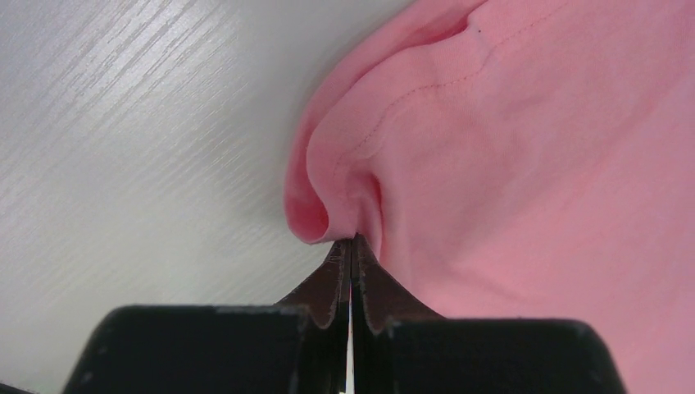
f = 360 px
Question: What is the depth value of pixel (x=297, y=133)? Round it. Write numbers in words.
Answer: Thirteen centimetres

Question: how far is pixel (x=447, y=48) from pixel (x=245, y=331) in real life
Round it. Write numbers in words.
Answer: Twelve centimetres

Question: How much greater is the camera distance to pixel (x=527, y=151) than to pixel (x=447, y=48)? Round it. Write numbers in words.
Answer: Three centimetres

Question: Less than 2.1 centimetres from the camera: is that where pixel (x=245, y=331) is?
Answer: No

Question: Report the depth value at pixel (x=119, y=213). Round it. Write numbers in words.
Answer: Thirteen centimetres

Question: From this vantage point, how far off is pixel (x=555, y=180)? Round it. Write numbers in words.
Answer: Seventeen centimetres

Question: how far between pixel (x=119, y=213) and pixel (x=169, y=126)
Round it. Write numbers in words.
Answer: Four centimetres

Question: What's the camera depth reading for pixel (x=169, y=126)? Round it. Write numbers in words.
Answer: Twelve centimetres

